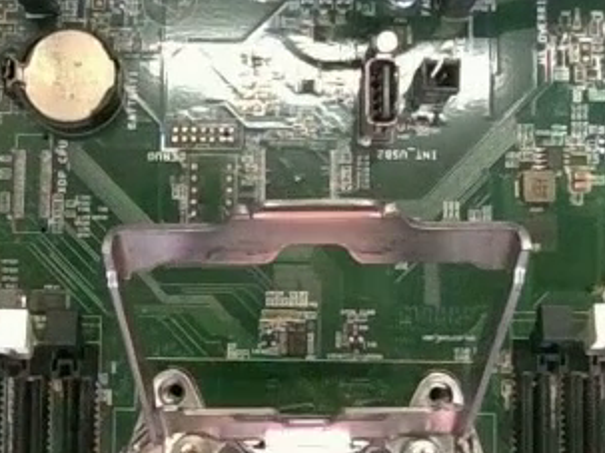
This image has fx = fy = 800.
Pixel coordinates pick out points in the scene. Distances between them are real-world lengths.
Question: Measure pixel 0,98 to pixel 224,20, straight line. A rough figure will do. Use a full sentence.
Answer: The real-world distance between pixel 0,98 and pixel 224,20 is approximately 5 cm.

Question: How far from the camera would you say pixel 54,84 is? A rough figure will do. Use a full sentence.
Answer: Measured from the camera, pixel 54,84 is 17 cm away.

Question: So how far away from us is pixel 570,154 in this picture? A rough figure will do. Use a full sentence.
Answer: Pixel 570,154 has a depth from the camera of 17 cm.

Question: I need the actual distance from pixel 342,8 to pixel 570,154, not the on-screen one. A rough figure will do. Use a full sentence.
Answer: Measured in 3D, the distance from pixel 342,8 to pixel 570,154 is 6 cm.

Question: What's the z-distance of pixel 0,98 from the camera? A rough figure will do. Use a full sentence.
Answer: Pixel 0,98 lies at roughly 17 cm from the camera.

